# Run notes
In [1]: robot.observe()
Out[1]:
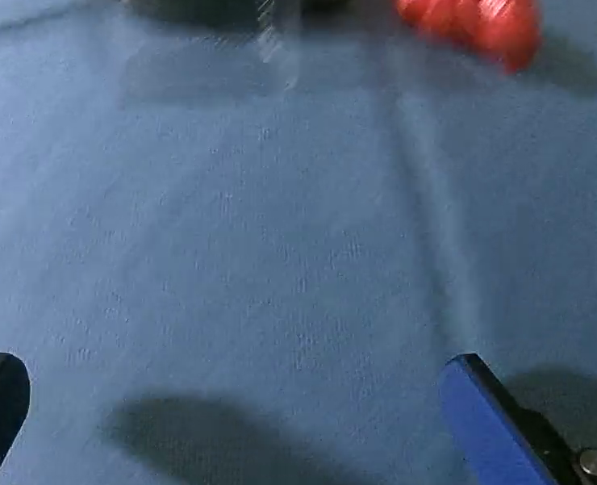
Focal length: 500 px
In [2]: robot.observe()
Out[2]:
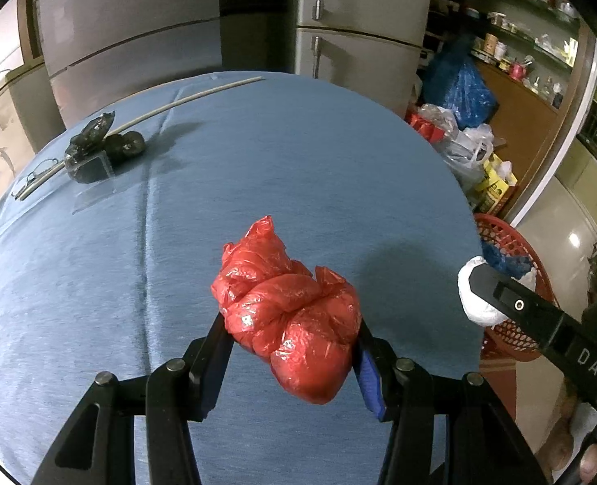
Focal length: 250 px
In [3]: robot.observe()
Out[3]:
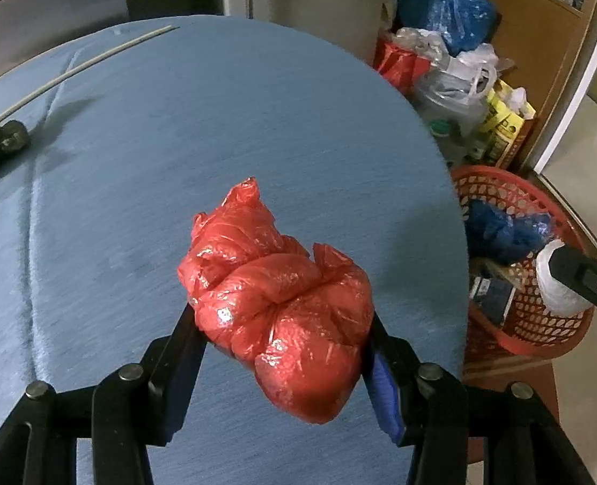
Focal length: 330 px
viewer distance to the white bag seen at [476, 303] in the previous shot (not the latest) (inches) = 5
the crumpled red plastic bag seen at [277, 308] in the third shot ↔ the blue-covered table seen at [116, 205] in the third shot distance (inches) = 8
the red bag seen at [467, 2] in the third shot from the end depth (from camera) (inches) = 8
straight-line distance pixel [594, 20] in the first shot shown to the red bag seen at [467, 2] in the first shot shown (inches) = 6
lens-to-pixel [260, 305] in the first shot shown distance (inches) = 6
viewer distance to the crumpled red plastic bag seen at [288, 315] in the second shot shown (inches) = 4
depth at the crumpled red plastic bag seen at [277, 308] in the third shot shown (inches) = 4
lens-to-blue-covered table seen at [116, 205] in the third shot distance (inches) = 9
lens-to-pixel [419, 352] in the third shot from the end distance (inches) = 5
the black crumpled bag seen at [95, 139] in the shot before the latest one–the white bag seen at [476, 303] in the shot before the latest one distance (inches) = 17
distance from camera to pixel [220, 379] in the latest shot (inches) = 6
